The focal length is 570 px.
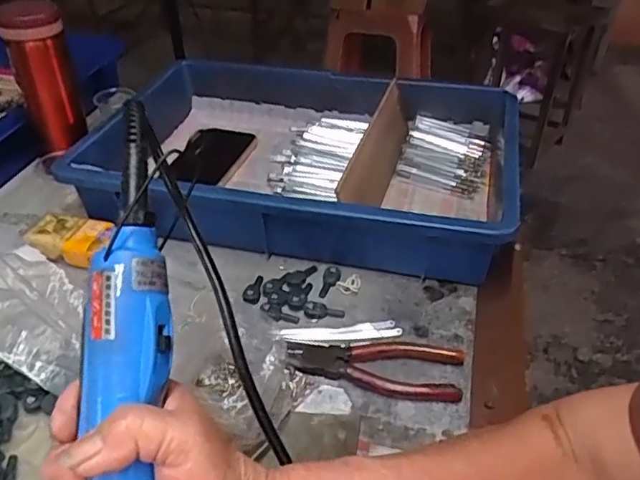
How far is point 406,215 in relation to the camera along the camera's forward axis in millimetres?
467

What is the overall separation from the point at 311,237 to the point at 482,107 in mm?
278

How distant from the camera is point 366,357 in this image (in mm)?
448

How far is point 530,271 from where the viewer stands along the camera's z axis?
1341 millimetres

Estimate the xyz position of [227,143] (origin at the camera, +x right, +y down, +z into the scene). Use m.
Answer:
(-0.113, -0.118, 0.702)

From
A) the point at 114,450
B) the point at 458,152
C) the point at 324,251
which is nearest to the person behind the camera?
the point at 114,450

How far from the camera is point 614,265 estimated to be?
4.445ft

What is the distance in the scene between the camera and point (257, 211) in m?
0.499

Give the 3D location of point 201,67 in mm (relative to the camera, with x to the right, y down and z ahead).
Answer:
(-146, -213, 709)

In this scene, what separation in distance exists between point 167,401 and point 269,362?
123mm

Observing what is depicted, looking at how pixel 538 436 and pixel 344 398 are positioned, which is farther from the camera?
pixel 344 398

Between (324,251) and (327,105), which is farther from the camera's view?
(327,105)

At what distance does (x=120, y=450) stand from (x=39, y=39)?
46.9 cm

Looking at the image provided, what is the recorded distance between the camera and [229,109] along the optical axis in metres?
0.740

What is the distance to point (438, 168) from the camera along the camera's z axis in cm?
63.0

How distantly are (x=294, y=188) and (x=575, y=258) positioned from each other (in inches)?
39.58

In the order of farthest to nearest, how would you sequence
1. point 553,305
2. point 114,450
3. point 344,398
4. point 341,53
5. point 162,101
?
1. point 341,53
2. point 553,305
3. point 162,101
4. point 344,398
5. point 114,450

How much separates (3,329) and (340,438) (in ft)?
0.819

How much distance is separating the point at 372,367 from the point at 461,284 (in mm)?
121

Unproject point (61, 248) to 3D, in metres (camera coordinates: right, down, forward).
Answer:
(-0.239, 0.008, 0.531)

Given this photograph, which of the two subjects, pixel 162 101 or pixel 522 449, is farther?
pixel 162 101

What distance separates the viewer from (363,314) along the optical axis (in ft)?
1.599

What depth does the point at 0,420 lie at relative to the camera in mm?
397
